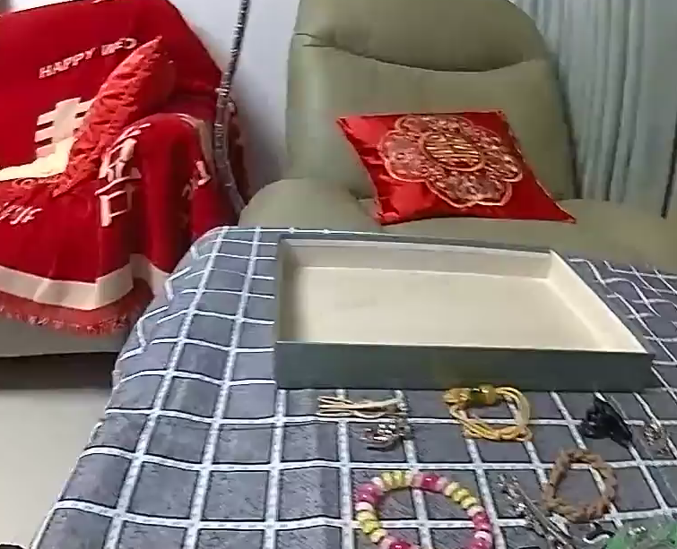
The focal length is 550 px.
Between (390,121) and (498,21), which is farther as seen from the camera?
(498,21)

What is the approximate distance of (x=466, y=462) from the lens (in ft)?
0.985

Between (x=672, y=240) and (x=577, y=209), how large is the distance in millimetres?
243

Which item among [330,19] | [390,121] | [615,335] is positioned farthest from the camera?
[330,19]

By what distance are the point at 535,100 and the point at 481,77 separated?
6.36 inches

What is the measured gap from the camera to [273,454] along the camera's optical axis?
298 mm

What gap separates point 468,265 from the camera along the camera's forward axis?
1.827 ft

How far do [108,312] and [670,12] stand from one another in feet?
4.865

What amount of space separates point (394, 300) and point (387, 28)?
44.13 inches

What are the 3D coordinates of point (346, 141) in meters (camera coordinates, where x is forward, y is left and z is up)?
(1.310, -0.024, 0.323)

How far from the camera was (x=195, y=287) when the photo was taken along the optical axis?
481 millimetres

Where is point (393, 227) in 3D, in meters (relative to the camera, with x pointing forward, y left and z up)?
(1.038, -0.103, 0.091)

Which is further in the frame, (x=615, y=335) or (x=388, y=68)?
(x=388, y=68)

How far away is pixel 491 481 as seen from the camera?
0.940 ft

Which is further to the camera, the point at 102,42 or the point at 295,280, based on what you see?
the point at 102,42

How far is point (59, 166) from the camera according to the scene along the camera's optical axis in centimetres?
132.8

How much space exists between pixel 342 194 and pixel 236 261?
57.5cm

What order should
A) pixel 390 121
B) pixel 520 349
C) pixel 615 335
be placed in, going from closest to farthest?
pixel 520 349
pixel 615 335
pixel 390 121

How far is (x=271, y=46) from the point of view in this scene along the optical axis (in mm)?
1729

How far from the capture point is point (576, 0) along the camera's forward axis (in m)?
1.413

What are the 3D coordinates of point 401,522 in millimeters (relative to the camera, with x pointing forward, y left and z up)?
(255, -34, -122)

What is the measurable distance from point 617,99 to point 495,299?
113.6 centimetres

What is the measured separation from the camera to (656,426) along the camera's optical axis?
0.342 metres
